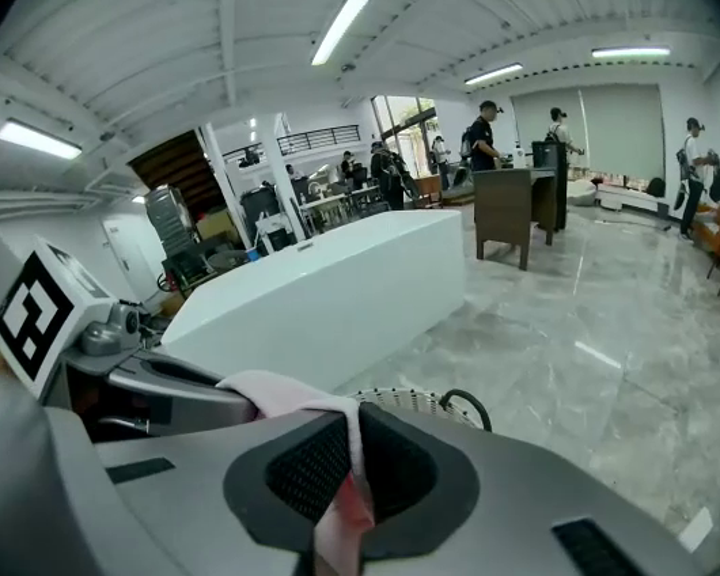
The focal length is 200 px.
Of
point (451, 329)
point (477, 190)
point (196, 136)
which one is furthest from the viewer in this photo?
point (196, 136)

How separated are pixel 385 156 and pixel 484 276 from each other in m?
2.51

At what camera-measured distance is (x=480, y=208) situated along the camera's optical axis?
4.932ft

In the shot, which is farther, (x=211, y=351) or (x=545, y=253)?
(x=545, y=253)

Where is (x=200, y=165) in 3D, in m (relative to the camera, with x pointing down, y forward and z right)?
(-2.546, 3.232, -3.203)

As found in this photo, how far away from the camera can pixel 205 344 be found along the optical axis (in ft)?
1.93

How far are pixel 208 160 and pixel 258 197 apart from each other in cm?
166.2

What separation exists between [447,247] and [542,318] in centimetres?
67.8

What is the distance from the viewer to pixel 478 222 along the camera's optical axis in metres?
1.57

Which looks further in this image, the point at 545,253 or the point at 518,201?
the point at 545,253

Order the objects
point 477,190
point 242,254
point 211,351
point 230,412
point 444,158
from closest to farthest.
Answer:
1. point 230,412
2. point 211,351
3. point 477,190
4. point 242,254
5. point 444,158

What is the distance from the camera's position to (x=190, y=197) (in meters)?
3.73

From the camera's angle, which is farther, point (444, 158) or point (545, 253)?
point (444, 158)

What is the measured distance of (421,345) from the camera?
3.341ft

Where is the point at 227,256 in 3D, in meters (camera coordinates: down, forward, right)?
(-0.298, 1.647, -1.177)

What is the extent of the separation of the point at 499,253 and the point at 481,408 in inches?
76.02

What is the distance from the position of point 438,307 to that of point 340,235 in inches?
27.22

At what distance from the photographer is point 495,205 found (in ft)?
4.54

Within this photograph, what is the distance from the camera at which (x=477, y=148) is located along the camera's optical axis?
87.14 inches

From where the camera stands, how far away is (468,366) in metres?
0.82

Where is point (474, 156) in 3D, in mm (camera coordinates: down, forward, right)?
(-1786, 2340, 1537)

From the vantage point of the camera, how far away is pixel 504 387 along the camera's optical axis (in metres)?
0.68

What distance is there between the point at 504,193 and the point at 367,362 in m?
1.51
